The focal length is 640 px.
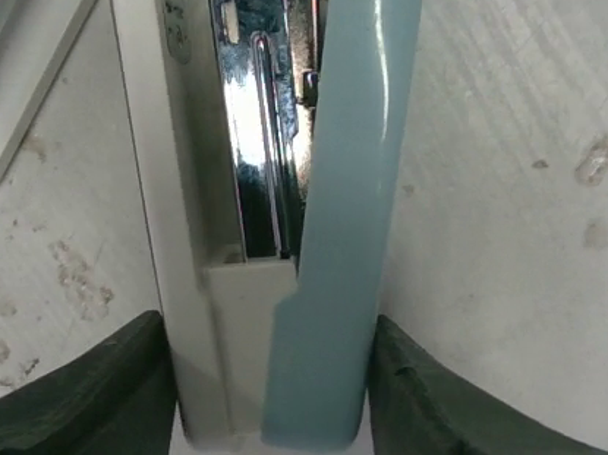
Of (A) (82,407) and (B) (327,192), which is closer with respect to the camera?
(A) (82,407)

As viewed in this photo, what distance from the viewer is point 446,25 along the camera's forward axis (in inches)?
5.39

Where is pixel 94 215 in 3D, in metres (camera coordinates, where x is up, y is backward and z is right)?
(0.003, -0.152, -0.050)

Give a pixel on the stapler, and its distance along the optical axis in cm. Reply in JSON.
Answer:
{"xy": [265, 176], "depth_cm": 12.4}

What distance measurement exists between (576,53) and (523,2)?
0.61 inches

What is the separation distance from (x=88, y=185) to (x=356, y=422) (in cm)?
8.2

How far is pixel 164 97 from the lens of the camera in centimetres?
11.7

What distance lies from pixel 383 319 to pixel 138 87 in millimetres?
68

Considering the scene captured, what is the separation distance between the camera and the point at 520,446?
7.3cm

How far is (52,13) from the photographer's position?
0.454 feet

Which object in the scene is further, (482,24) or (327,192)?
(482,24)

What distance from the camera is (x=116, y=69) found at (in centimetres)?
14.4

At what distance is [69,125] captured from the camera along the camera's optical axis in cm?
14.8

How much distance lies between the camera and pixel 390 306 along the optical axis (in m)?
0.150

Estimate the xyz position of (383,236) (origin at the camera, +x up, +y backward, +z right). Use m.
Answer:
(-0.002, -0.118, 0.015)

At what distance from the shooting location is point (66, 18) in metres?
0.138

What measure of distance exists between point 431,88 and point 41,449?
10.6 centimetres

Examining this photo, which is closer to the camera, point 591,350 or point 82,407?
point 82,407
